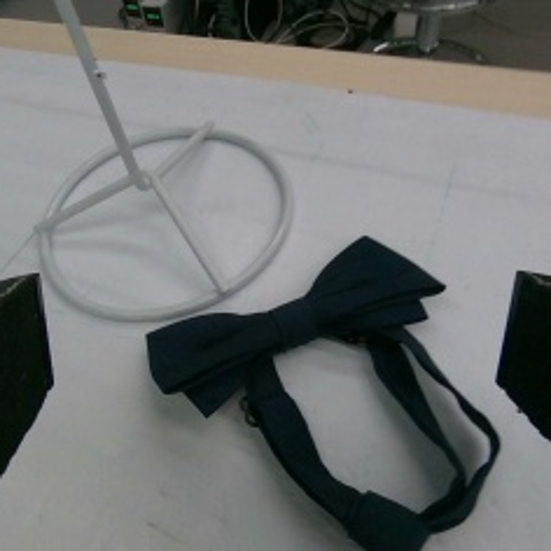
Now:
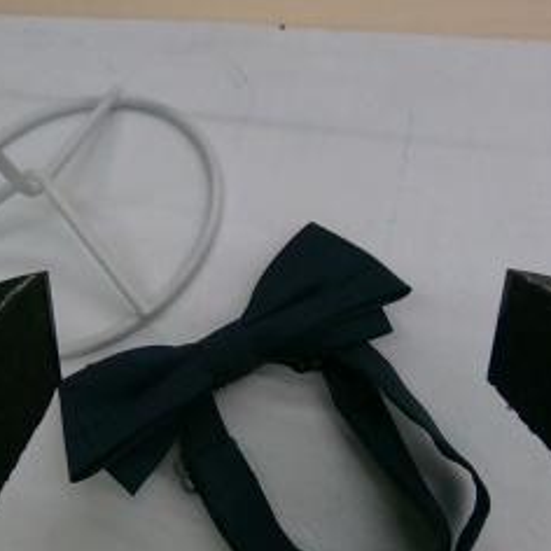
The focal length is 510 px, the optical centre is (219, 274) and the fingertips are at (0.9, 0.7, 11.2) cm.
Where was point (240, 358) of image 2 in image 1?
[301, 325]
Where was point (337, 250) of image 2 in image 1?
[385, 257]
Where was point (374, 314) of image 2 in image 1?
[413, 304]
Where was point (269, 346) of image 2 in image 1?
[326, 318]
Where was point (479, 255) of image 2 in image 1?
[503, 275]
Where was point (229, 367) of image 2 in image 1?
[292, 331]
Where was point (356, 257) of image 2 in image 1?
[400, 263]
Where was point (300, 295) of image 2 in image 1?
[352, 285]
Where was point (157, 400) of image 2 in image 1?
[232, 348]
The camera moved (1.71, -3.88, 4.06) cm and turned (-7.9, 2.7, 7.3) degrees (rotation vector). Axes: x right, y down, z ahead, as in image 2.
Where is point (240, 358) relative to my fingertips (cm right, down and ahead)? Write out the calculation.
Same point in image 1: (301, 325)
Lens distortion: small
Without the rotation = (301, 325) rotated by (7.9, -2.7, -7.3) degrees = (278, 245)
Disparity in y = 245 − 358 = -113 px
Pixels from centre = 245 − 274 = -29 px
Depth = (focal length × move down − pixels from centre × move ahead) ÷ disparity = (510 × (-3.88) − (-29) × 4.06) ÷ (-113) = (-1978.8 − (-117.74)) ÷ (-113) = -1861.06 ÷ (-113) = 16.5 cm
Right of the camera = (x − centre x) × depth ÷ focal length = (240 − 219) × 16.5 ÷ 510 = 0.7 cm
Down from the camera = (y − centre y) × depth ÷ focal length = (358 − 274) × 16.5 ÷ 510 = 2.7 cm
Offset = (right, down, depth) − fingertips = (0.7, 2.7, 16.5) − (0.9, 0.7, 11.2) = (-0.2, 2.0, 5.3) cm
Between the fingers? no
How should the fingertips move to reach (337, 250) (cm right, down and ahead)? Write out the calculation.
Same point in image 1: (385, 257)
Lens distortion: small
Without the rotation = (385, 257) rotated by (7.9, -2.7, -7.3) degrees = (353, 167)
Disparity in y = 167 − 250 = -83 px
Pixels from centre = 167 − 274 = -107 px
Depth = (focal length × move down − pixels from centre × move ahead) ÷ disparity = (510 × (-3.88) − (-107) × 4.06) ÷ (-83) = (-1978.8 − (-434.42)) ÷ (-83) = -1544.38 ÷ (-83) = 18.6 cm
Right of the camera = (x − centre x) × depth ÷ focal length = (337 − 219) × 18.6 ÷ 510 = 4.3 cm
Down from the camera = (y − centre y) × depth ÷ focal length = (250 − 274) × 18.6 ÷ 510 = -0.9 cm
Offset = (right, down, depth) − fingertips = (4.3, -0.9, 18.6) − (0.9, 0.7, 11.2) = (3.4, -1.6, 7.4) cm
Between the fingers? no
